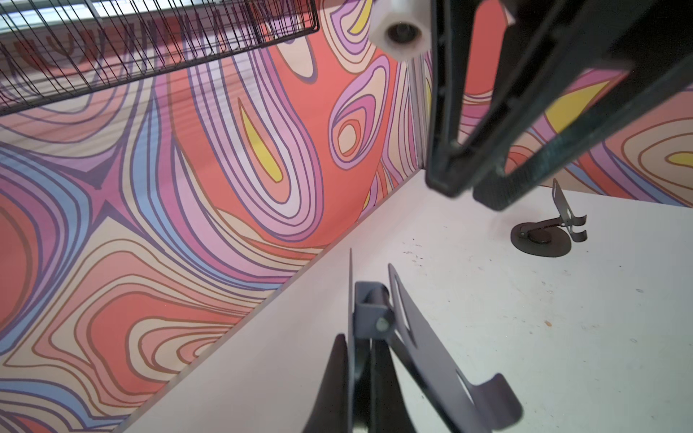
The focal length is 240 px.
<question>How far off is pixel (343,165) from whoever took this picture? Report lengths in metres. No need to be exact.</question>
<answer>0.58 metres</answer>
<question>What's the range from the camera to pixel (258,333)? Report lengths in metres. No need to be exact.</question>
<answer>0.42 metres</answer>
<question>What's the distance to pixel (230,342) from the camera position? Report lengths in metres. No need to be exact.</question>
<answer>0.43 metres</answer>
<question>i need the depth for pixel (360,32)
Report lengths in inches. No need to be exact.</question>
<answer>21 inches</answer>
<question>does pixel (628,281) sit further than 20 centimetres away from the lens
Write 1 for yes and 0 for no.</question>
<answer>1</answer>
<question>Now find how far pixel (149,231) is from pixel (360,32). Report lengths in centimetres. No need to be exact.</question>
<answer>55 centimetres</answer>
